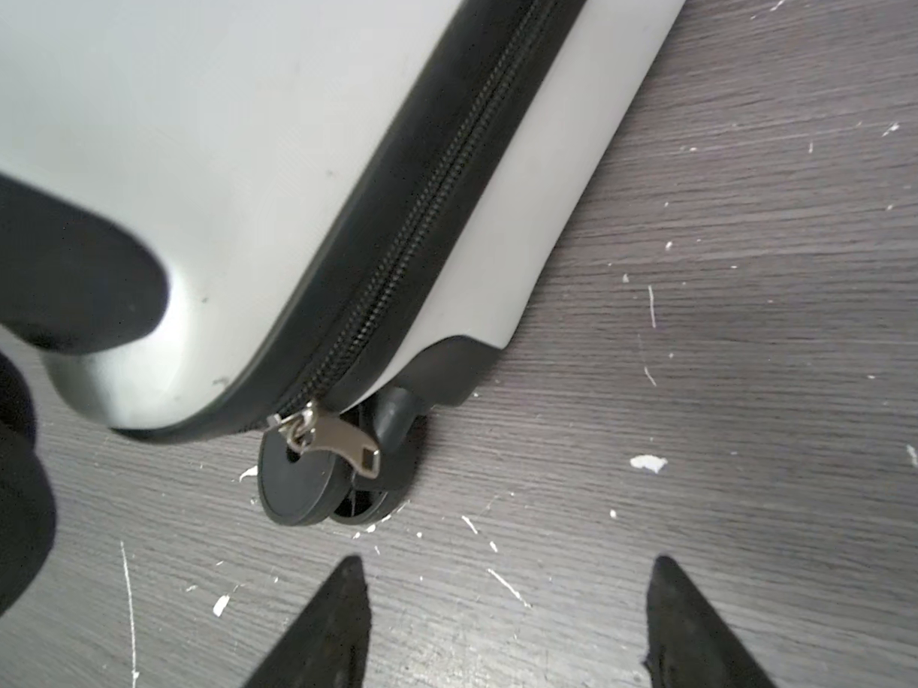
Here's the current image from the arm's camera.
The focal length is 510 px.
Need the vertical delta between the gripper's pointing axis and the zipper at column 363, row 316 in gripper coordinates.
up by 0.025 m
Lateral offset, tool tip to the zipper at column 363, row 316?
left by 0.036 m
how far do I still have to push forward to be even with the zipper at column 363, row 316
0.049 m
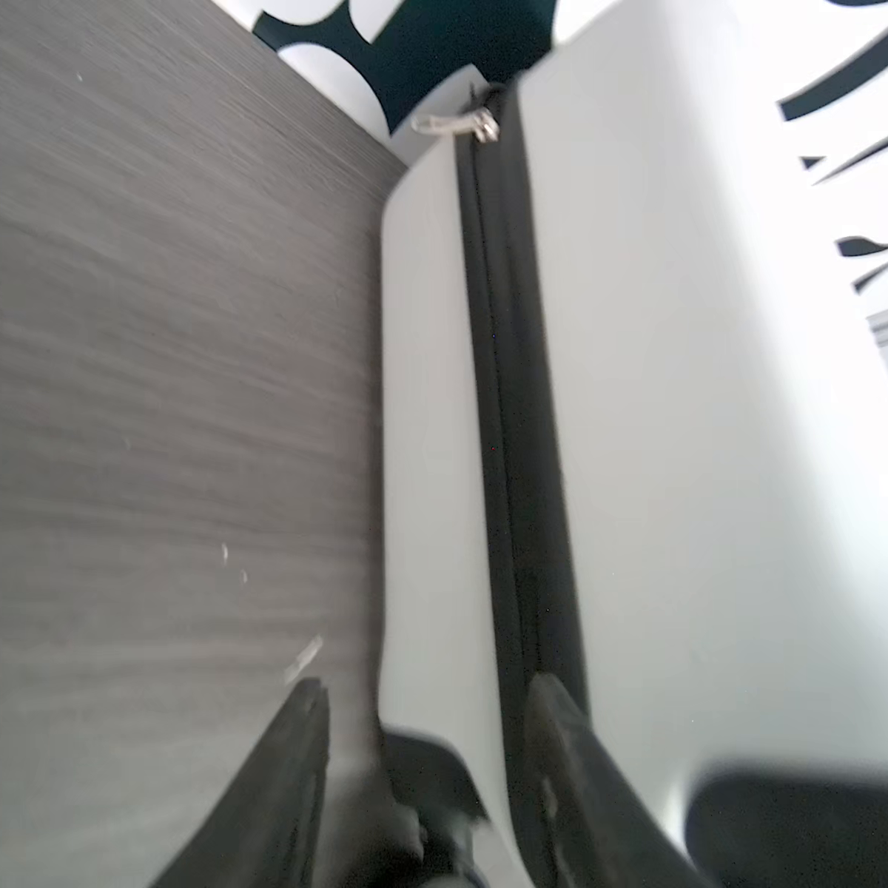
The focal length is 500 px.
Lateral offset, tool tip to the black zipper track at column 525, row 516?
right by 0.041 m
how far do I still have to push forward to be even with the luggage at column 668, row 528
0.059 m
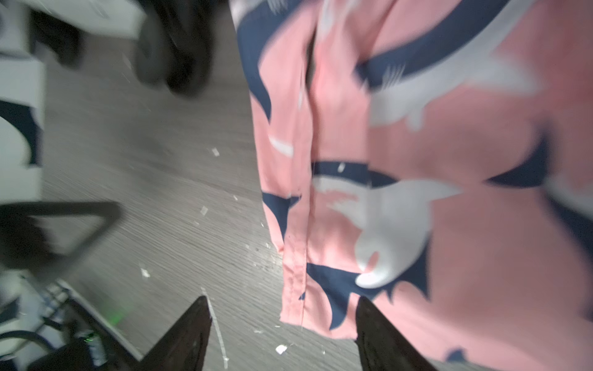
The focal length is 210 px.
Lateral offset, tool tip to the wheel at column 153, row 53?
left by 0.106 m
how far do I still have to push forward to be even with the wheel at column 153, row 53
0.139 m
